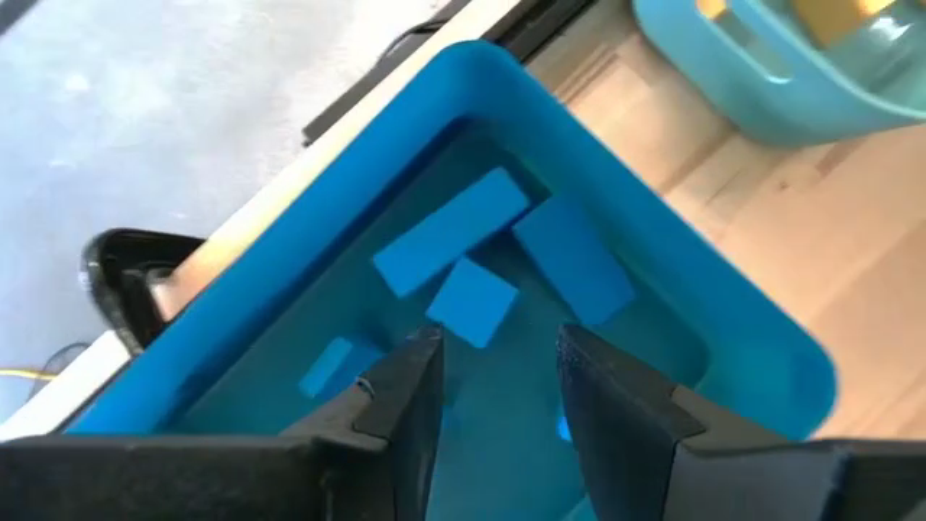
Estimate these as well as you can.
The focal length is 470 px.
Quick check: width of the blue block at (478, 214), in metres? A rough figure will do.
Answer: 0.02
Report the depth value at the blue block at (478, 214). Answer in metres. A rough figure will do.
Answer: 0.22
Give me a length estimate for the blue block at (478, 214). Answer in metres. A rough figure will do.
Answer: 0.07
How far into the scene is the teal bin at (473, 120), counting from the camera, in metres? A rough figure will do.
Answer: 0.23
